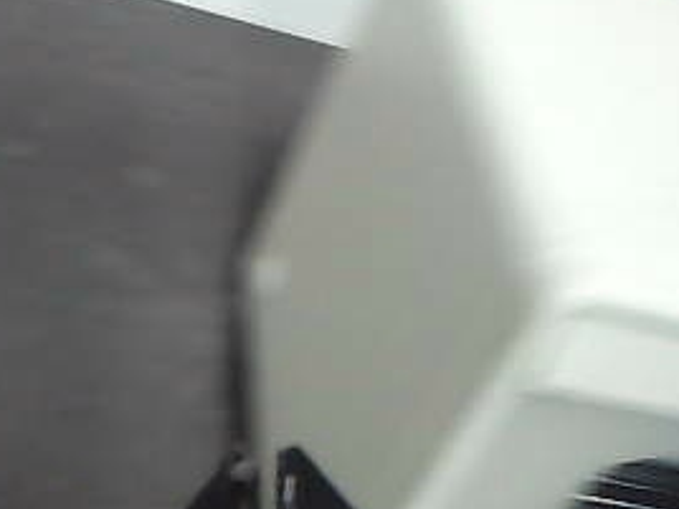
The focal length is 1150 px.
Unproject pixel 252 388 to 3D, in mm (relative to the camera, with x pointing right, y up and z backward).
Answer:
(-34, -52, -446)

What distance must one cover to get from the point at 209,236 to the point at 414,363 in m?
0.276

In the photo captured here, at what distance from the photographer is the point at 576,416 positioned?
269mm

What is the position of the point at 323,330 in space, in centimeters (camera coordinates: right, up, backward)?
(-0.5, -2.5, -37.8)

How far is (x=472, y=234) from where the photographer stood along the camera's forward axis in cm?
28.3

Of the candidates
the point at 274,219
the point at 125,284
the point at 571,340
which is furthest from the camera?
the point at 125,284

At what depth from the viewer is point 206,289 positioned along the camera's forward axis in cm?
52.9

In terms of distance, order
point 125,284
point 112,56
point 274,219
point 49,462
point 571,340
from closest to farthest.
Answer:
point 571,340 < point 49,462 < point 274,219 < point 125,284 < point 112,56

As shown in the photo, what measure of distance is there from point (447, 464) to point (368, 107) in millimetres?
145

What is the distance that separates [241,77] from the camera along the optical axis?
0.693m

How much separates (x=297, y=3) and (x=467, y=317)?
509mm

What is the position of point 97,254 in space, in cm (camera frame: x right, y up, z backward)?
(-11.1, 0.0, -52.0)

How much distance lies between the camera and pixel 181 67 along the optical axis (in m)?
0.678

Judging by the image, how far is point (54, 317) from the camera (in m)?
0.477

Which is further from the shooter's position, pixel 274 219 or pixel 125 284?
pixel 125 284

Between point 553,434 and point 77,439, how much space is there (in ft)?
0.723

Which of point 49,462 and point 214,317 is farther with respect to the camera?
point 214,317

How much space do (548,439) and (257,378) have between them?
185 millimetres

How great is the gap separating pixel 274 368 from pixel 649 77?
0.168 metres

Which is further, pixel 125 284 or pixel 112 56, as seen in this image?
pixel 112 56

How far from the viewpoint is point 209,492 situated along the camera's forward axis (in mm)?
108

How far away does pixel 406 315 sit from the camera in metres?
0.311

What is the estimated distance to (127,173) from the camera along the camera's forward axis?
577mm
